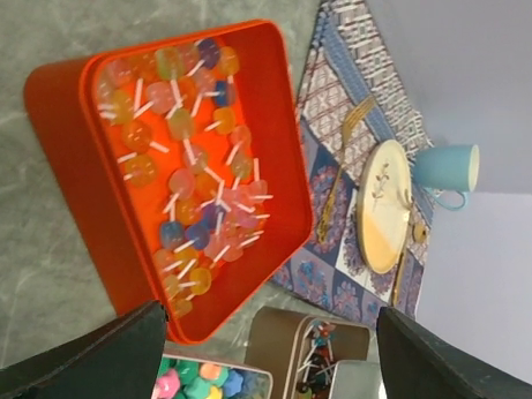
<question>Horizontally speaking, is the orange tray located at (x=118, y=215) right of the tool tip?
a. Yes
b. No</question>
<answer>b</answer>
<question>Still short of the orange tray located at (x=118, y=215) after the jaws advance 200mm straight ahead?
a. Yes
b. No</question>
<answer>b</answer>
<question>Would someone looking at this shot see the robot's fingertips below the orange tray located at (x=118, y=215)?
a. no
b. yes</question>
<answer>b</answer>
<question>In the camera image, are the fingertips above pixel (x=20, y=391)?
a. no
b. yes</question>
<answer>b</answer>
